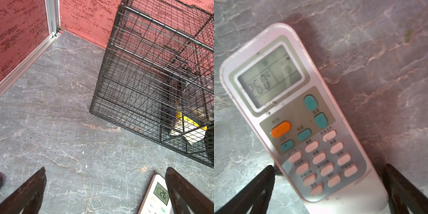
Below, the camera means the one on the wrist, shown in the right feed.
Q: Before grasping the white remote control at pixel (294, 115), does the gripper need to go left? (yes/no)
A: Yes.
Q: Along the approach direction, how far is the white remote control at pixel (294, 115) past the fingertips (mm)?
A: Approximately 7 mm.
